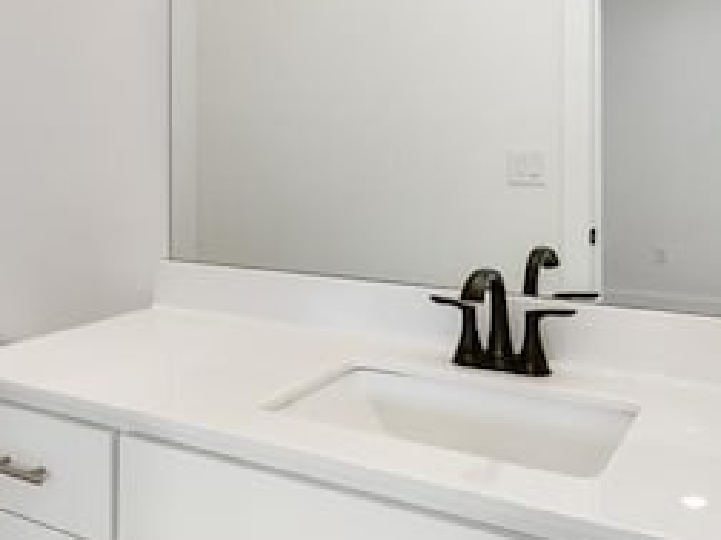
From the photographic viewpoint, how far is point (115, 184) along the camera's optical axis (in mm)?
1797

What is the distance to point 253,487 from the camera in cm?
104

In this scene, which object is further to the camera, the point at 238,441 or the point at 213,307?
the point at 213,307

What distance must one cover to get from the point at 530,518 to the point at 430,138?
2.56 ft

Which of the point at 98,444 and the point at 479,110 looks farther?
the point at 479,110

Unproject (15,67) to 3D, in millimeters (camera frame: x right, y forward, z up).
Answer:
(-832, 1889, 487)

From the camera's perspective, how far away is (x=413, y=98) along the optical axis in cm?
151

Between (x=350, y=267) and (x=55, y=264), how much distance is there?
30.1 inches

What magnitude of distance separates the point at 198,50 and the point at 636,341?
990mm

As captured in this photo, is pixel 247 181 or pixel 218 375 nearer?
pixel 218 375

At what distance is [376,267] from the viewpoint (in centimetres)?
156

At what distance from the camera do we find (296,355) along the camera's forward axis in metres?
1.44

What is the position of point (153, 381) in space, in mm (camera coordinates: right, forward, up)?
(-310, 1241, -161)

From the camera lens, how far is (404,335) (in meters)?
1.51

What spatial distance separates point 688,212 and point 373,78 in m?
0.57

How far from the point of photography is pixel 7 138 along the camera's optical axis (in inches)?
75.8

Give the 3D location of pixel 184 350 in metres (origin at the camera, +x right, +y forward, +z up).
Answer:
(-0.31, 1.44, -0.13)

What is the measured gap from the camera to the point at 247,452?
3.40 feet

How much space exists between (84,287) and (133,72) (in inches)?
19.9

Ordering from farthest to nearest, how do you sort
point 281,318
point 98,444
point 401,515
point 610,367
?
1. point 281,318
2. point 610,367
3. point 98,444
4. point 401,515

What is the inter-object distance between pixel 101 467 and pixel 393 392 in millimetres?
467

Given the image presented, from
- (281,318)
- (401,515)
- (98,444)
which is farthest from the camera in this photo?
(281,318)

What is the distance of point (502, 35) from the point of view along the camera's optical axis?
142 centimetres
